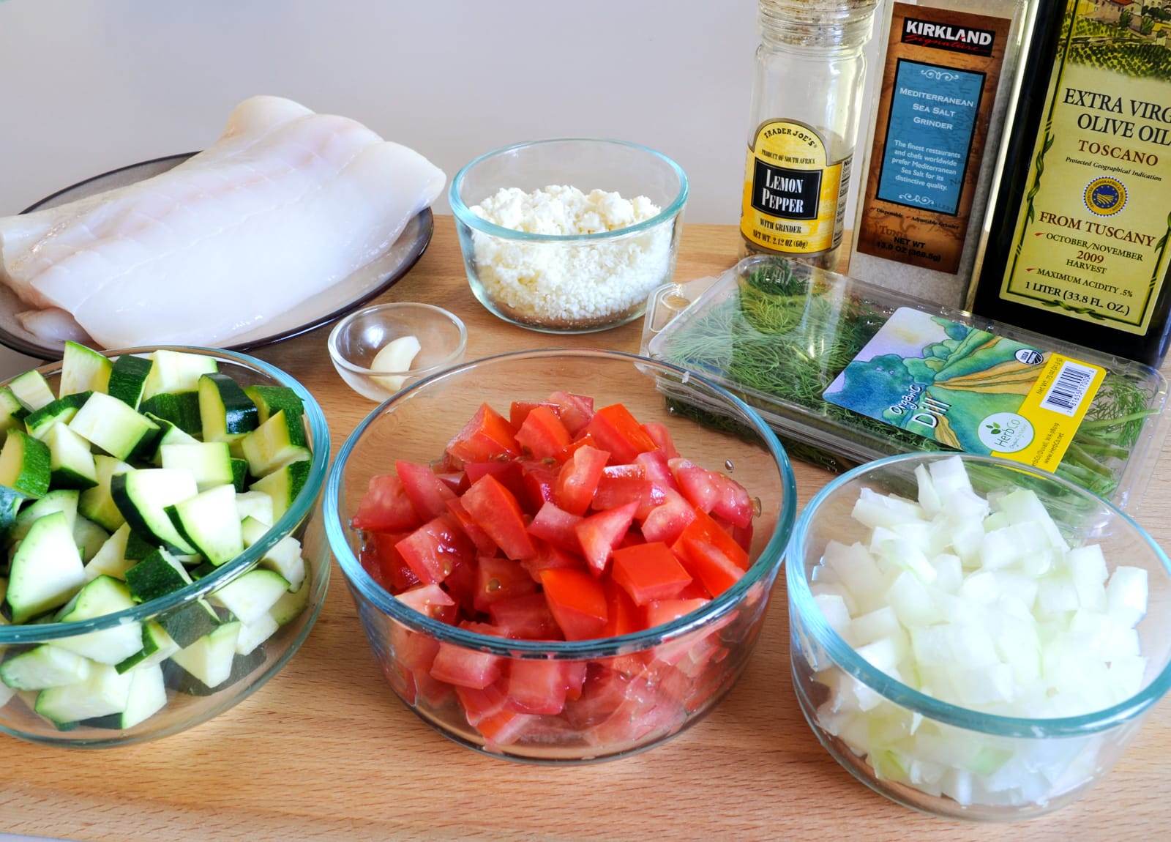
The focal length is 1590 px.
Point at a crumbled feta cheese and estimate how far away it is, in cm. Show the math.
Location: (569, 265)
Edge pixels: (476, 253), (670, 258)
Apparent size = sqrt((670 - 476)**2 + (258 - 253)**2) = 194 px
Actual size ~ 9.3 cm
Depth = focal length * actual size / apparent size = 1590 * 9.3 / 194 = 76.2 cm
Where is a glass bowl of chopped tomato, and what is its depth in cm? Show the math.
Location: (560, 550)
Edge pixels: (331, 543), (782, 554)
Apparent size = sqrt((782 - 331)**2 + (554 - 543)**2) = 451 px
Actual size ~ 15.6 cm
Depth = focal length * actual size / apparent size = 1590 * 15.6 / 451 = 55.0 cm
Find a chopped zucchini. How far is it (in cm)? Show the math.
Location: (85, 697)
Edge pixels: (38, 712), (129, 683)
Apparent size = sqrt((129 - 38)**2 + (712 - 683)**2) = 96 px
Actual size ~ 3.2 cm
Depth = focal length * actual size / apparent size = 1590 * 3.2 / 96 = 53.0 cm
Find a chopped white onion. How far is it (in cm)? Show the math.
Location: (975, 637)
Edge pixels: (861, 492), (1088, 777)
Apparent size = sqrt((1088 - 861)**2 + (777 - 492)**2) = 364 px
Actual size ~ 12.1 cm
Depth = focal length * actual size / apparent size = 1590 * 12.1 / 364 = 52.9 cm
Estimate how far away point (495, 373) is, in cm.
65.2
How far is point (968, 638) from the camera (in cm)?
51.4
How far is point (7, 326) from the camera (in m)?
0.748
